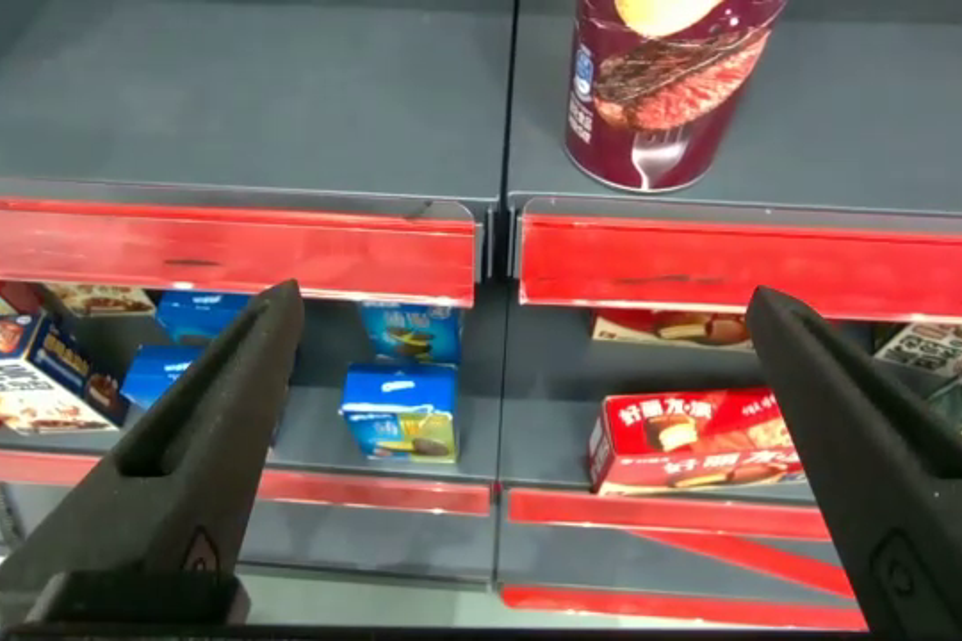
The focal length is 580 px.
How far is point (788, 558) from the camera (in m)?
0.800
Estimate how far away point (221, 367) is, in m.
0.095
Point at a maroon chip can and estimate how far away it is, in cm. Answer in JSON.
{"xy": [665, 52], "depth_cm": 18.4}
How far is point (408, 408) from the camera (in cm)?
47.2
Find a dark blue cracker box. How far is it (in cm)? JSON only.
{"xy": [396, 408], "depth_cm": 47.2}
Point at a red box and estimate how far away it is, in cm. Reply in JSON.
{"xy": [677, 438], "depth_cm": 47.7}
